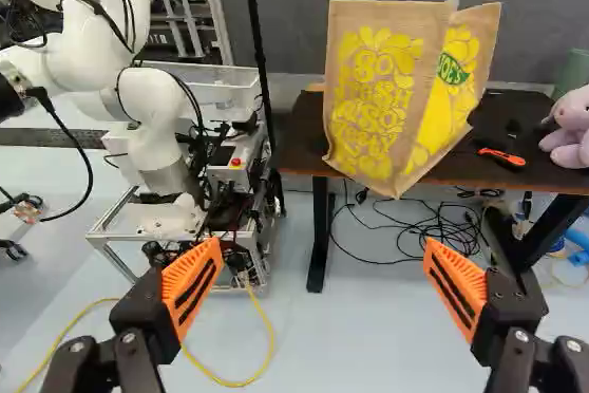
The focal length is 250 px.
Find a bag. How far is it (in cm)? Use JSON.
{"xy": [409, 63], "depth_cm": 42.0}
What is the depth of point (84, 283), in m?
1.028
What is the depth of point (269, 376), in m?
0.819
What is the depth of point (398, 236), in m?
1.255
